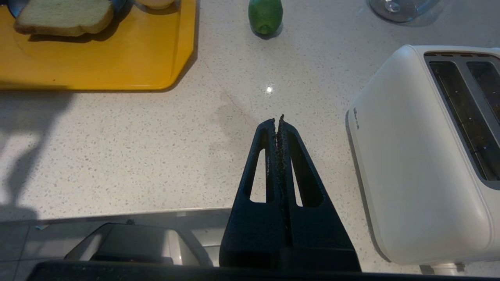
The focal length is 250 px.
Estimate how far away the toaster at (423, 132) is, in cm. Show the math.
Physical size ≈ 22.5 cm
Edges: (423, 45), (423, 264)
Size in pixels = 264 − 45 = 219 px
Depth = focal length × physical size ÷ size in pixels = 250 × 22.5 ÷ 219 = 25.7 cm
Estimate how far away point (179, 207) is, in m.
0.325
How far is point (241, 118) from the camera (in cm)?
39.6
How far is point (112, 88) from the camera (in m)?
0.387
